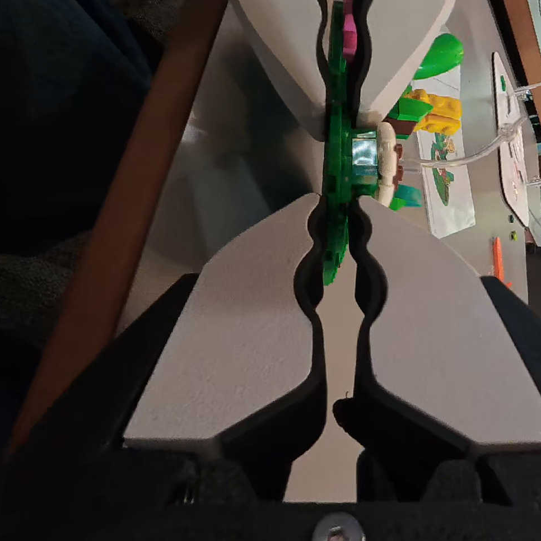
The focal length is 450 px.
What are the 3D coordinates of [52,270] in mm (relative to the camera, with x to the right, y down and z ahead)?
(-359, -8, 849)

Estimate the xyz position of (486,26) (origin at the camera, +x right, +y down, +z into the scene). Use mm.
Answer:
(294, -332, 542)

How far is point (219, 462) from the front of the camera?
66 millimetres

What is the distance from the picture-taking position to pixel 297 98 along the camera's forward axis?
0.444 feet

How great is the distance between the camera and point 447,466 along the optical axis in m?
0.060

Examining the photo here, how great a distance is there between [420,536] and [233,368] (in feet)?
0.124

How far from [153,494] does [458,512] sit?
3.8 cm

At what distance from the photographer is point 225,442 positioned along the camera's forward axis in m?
0.069

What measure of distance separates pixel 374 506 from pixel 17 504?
1.77 inches

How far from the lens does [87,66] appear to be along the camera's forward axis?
0.289 meters

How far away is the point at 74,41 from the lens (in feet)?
0.919

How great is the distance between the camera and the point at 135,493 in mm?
65

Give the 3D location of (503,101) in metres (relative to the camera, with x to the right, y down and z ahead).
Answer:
(0.328, -0.239, 0.566)

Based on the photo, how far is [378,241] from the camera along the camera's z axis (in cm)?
10.2

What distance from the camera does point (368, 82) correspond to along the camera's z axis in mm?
127
